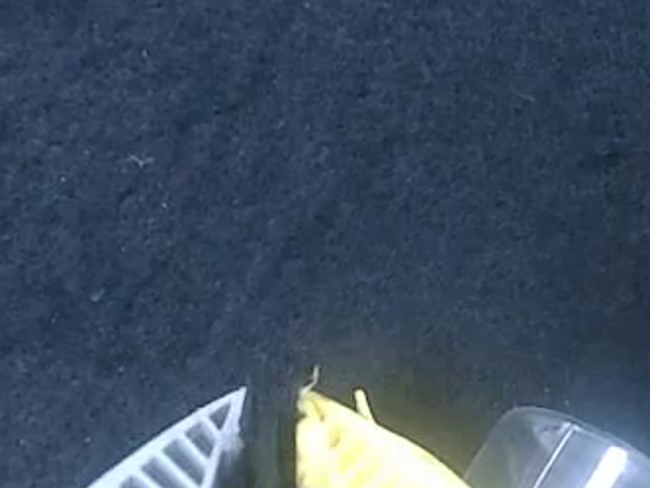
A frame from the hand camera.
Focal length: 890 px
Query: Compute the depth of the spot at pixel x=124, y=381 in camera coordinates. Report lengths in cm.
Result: That's 16.1 centimeters.
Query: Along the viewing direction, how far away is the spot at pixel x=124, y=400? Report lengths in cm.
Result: Estimated at 16.0 centimeters.
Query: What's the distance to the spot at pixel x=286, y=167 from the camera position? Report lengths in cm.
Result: I'd estimate 17.8 centimeters.
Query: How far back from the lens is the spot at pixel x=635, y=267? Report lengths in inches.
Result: About 7.1 inches.
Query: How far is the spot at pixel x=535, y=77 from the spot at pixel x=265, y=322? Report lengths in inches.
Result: About 3.1 inches apart.
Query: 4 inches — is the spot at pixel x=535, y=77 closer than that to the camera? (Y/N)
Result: N
